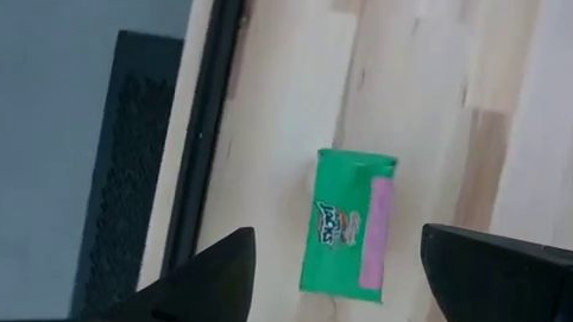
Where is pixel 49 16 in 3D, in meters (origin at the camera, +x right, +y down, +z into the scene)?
(-0.864, -0.528, 1.449)

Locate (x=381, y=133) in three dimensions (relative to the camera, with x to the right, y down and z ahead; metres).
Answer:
(0.075, -0.022, 0.305)

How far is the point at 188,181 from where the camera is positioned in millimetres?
323

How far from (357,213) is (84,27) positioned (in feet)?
5.006

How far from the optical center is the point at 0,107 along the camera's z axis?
1491 mm

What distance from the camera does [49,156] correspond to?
144.2cm

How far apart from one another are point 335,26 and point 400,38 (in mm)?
52

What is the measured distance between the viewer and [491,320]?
0.070 metres

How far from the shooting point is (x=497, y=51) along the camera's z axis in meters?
0.289

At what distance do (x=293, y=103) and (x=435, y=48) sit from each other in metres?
0.121

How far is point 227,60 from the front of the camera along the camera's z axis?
0.324 m

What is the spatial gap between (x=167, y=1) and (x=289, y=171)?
3.987 feet

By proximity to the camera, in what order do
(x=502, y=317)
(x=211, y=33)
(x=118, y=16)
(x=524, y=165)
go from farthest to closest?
(x=118, y=16), (x=211, y=33), (x=524, y=165), (x=502, y=317)

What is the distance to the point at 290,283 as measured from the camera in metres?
0.316

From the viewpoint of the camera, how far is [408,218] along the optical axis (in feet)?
0.977

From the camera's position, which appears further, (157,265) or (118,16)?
(118,16)

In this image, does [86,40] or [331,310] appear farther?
[86,40]

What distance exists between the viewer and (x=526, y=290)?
6.3 cm

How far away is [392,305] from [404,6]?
23.8 cm

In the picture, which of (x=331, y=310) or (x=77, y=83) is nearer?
(x=331, y=310)

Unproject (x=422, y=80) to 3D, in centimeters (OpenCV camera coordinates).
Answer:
(10.7, -6.3, 30.0)

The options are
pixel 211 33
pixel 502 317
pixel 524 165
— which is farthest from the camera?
pixel 211 33

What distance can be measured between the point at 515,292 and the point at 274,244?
26.5 centimetres
